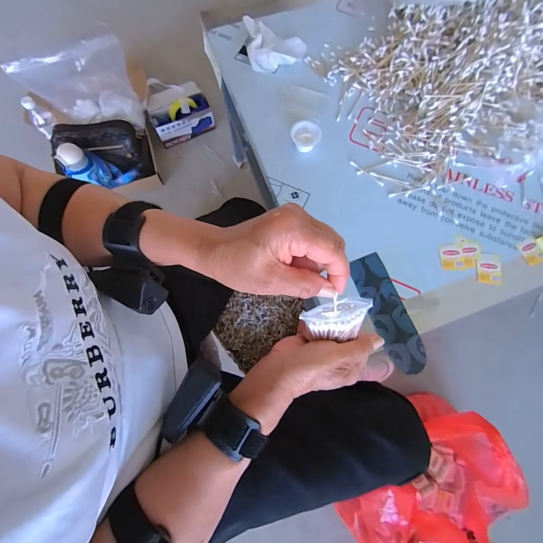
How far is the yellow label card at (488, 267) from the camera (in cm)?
47.0
